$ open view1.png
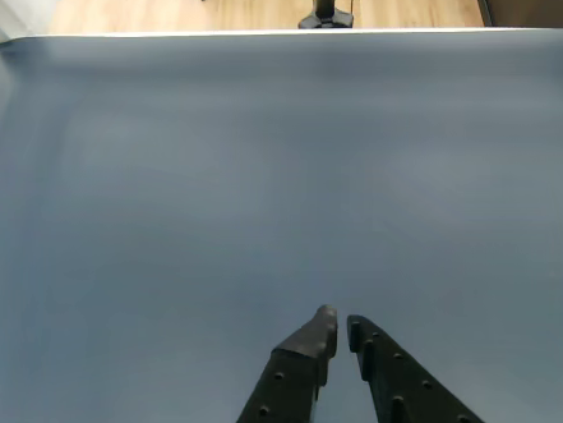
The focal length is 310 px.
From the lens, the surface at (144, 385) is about 144 mm away.
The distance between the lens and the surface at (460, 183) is 160 mm.
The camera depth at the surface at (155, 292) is 156 mm.
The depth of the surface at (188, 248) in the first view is 162 mm.
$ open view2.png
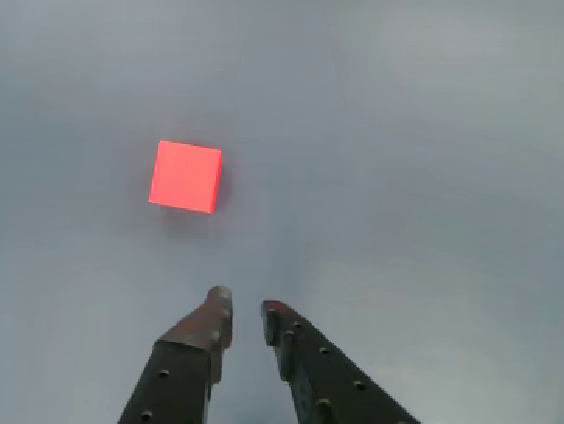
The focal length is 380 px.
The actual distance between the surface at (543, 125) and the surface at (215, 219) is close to 203 mm.
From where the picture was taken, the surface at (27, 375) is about 205 mm away.
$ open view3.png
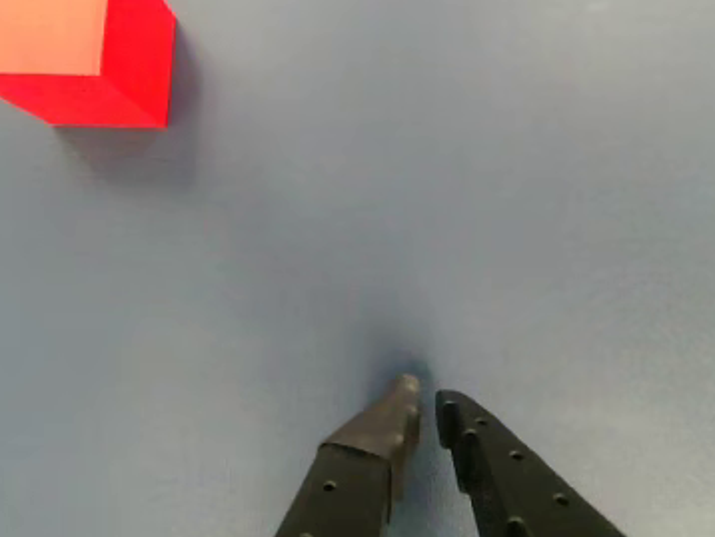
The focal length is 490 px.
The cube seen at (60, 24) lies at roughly 111 mm from the camera.
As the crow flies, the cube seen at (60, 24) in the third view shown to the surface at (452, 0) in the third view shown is 103 mm.
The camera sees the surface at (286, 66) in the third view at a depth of 141 mm.
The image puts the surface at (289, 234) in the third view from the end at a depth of 160 mm.
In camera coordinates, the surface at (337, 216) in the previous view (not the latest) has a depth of 242 mm.
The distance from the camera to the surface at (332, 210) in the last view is 137 mm.
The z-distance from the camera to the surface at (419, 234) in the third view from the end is 154 mm.
